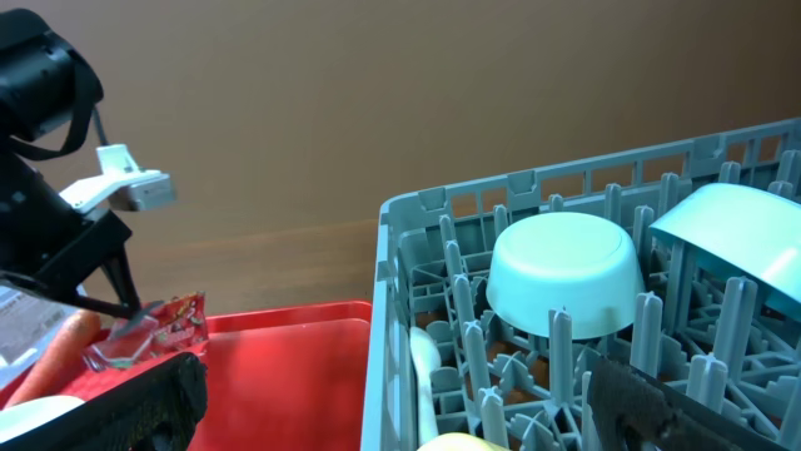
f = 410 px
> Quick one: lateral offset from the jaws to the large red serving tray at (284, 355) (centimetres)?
11.0 centimetres left.
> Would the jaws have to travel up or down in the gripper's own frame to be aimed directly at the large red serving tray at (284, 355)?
Down.
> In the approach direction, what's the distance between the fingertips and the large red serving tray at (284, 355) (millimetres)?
233 millimetres.
